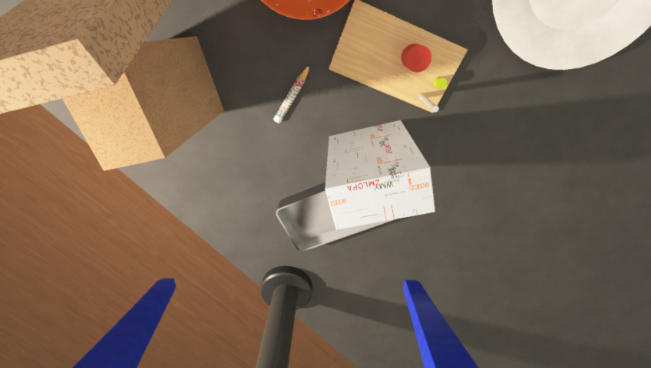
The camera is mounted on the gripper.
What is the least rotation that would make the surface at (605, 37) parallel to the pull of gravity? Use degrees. About 77°.
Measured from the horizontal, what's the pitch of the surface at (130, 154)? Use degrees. About 0°.
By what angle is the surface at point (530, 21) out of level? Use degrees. About 22°.
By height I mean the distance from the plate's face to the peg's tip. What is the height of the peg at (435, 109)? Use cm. About 7 cm.
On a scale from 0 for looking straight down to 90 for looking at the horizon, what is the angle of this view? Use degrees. About 27°.
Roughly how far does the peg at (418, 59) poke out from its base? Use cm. About 3 cm.
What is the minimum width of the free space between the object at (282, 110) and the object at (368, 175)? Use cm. About 7 cm.
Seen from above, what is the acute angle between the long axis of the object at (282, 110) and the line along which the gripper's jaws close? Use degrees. About 58°.
